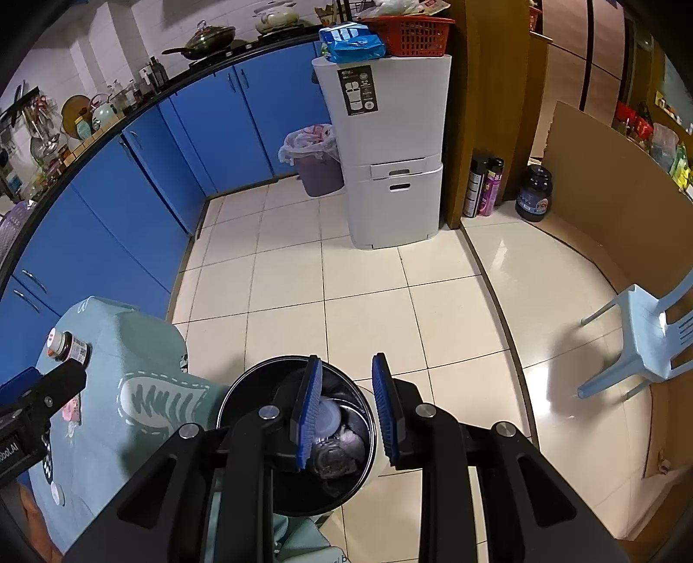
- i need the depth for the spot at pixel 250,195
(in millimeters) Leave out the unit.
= 1382
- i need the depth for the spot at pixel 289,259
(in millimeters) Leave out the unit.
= 1071
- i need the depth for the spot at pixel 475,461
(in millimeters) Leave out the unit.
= 63
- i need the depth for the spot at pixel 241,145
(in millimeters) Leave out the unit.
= 1170
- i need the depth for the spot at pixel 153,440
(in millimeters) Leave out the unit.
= 197
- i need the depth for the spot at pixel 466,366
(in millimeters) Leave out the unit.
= 736
